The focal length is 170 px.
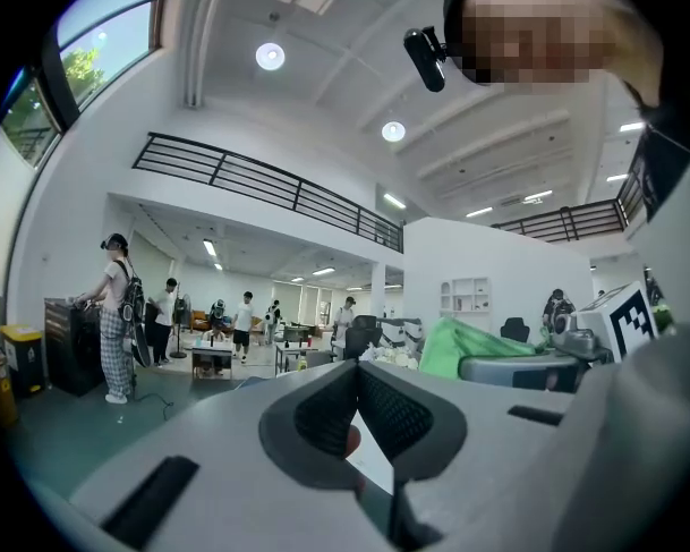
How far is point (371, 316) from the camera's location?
1943mm

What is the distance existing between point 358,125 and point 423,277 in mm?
4315

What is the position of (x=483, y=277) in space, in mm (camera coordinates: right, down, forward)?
(2553, 13, 2634)

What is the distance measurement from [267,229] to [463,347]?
9.479 ft

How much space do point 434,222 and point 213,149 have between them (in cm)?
489.1

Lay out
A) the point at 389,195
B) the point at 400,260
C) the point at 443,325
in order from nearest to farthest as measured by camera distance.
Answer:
1. the point at 443,325
2. the point at 400,260
3. the point at 389,195

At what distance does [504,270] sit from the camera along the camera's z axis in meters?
2.41

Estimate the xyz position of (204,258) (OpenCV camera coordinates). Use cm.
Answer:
(-486.0, -60.0, 502.3)

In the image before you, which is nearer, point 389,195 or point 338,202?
point 338,202

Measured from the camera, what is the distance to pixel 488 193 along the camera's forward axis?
4962 millimetres

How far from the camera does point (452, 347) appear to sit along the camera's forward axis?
0.437 feet

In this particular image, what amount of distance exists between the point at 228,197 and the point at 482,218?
8943mm

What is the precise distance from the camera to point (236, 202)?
229.2cm

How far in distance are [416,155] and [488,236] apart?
338.2cm

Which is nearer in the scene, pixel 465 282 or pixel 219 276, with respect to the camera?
pixel 465 282

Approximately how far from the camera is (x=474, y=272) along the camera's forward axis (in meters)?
2.84

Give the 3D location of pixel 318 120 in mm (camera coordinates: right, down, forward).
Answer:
(-668, -3766, 3317)

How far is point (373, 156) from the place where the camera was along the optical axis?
13.861 ft

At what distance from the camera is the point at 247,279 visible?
19.793 ft

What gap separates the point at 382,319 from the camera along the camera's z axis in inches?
114.99

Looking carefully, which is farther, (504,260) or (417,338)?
(417,338)

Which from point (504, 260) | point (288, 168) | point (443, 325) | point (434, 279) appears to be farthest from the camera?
point (434, 279)

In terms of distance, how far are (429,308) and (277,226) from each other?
341.6cm
